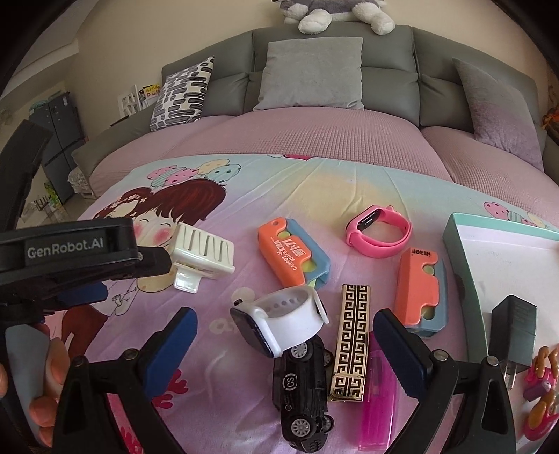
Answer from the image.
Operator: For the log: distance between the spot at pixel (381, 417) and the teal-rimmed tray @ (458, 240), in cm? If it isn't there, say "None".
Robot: 14.6 cm
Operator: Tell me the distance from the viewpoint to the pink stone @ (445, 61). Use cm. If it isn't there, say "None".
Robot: None
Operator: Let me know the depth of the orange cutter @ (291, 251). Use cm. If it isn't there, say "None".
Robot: 16.5 cm
